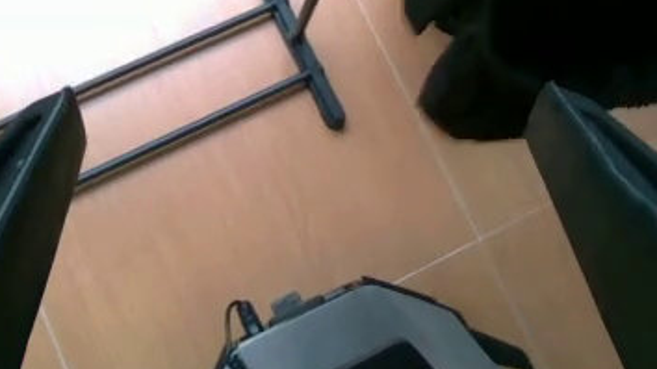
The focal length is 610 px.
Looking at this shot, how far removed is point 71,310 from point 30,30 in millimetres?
566

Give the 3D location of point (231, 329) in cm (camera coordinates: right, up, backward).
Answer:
(-19.1, -27.7, -117.6)

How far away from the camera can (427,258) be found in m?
1.26

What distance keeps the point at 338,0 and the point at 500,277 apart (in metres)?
0.67

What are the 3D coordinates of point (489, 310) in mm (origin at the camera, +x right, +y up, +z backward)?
(317, -251, -1276)

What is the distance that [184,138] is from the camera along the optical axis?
1191 mm

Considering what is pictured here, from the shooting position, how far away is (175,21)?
1209mm

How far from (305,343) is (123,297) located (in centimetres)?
40.7

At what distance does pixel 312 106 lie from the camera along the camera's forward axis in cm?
125.0

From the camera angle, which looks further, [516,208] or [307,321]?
[516,208]

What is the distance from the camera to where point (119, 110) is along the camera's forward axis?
1.17 m

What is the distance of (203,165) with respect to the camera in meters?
1.20

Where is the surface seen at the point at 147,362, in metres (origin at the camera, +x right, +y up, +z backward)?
(-0.345, -0.337, -1.143)

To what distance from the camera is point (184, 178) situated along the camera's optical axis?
118.6 cm

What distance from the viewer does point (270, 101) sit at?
1.23m

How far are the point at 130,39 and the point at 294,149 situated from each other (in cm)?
40.5

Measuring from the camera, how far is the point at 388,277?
1.24m

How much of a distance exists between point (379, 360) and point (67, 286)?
600 millimetres

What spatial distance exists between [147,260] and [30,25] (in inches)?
21.11
